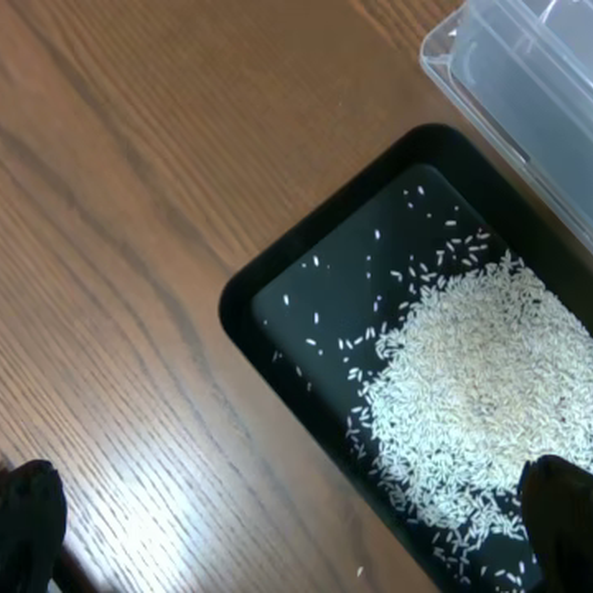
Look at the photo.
Right now, the black tray at pixel column 429, row 183 is 301 millimetres from the gripper tips.
